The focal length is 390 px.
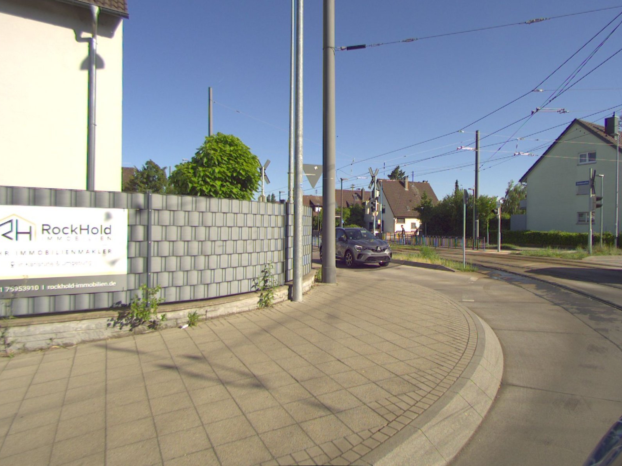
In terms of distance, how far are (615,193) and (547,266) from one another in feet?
87.9

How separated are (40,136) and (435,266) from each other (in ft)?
42.9

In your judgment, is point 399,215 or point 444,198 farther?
point 399,215

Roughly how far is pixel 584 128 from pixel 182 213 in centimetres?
4244

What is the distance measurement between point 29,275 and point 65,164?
6042mm

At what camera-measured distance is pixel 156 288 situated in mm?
5129

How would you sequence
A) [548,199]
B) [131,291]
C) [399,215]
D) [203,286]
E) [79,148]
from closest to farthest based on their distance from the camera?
[131,291]
[203,286]
[79,148]
[548,199]
[399,215]

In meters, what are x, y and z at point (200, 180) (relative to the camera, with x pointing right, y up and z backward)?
(-2.41, 1.09, -8.42)

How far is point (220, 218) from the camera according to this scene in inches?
224

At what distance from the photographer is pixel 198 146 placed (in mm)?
8756

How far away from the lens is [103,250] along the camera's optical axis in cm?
481

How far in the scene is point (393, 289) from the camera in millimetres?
8306

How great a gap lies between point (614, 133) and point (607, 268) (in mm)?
29112

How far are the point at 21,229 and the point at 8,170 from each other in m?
5.91

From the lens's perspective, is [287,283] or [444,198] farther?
[444,198]

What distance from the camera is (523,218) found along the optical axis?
137ft

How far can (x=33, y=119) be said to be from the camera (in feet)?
29.9

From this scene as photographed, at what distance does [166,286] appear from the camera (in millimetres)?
5220

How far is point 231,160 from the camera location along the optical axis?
8788 millimetres

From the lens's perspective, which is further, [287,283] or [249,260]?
[287,283]

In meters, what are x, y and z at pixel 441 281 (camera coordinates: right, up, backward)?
(3.72, -1.34, -10.93)

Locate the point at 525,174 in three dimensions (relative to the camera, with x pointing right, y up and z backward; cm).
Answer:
(2311, 612, -4103)

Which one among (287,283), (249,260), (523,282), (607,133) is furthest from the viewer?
(607,133)
